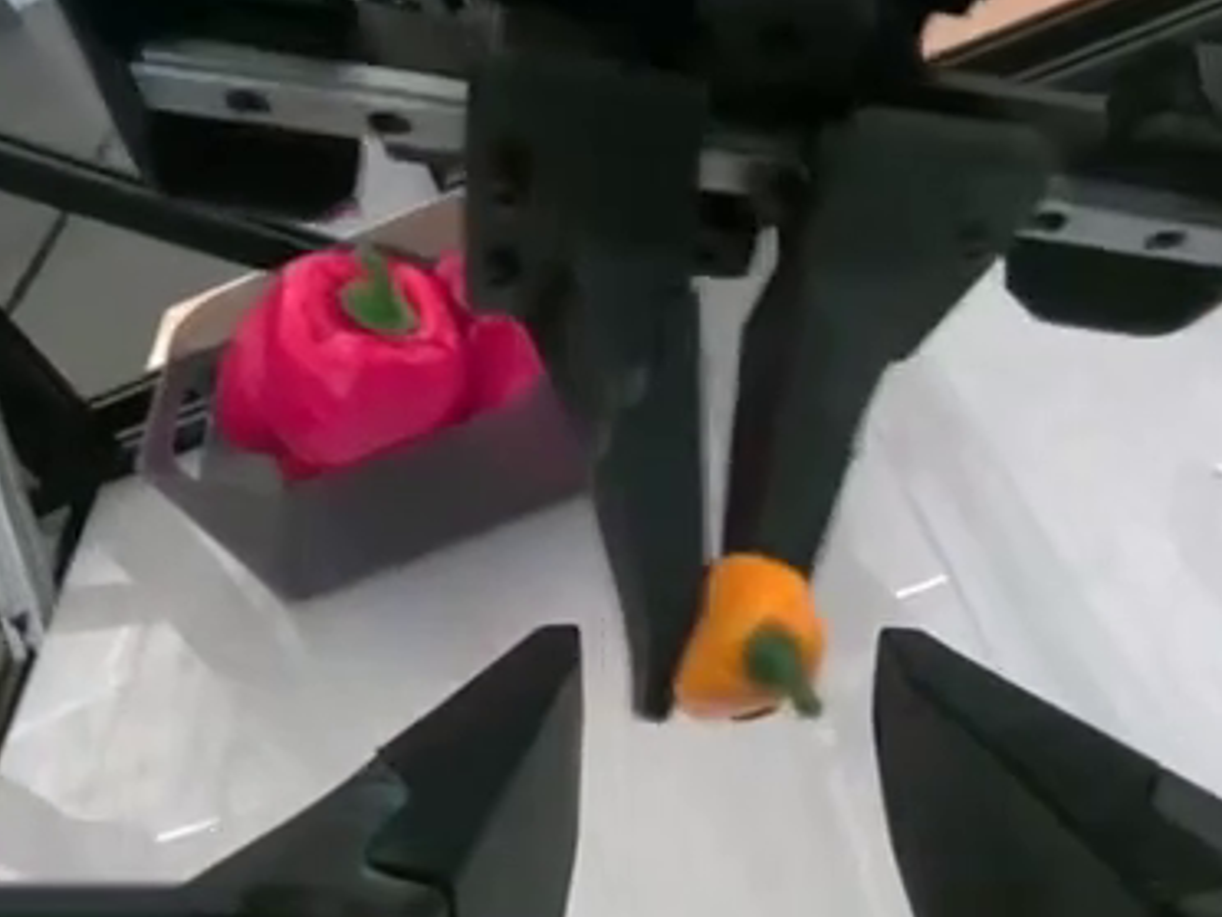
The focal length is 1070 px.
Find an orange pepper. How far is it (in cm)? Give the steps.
Location: (757, 639)
Edges: (748, 557), (748, 718)
Size in the image = 718 - 557 = 161 px
Real size ≈ 2.0 cm
Distance from the camera = focal length · real size / size in the image = 1070 · 2.0 / 161 = 13.3 cm
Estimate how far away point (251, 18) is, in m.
0.147
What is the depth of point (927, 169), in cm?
14.0
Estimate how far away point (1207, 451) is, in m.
0.346
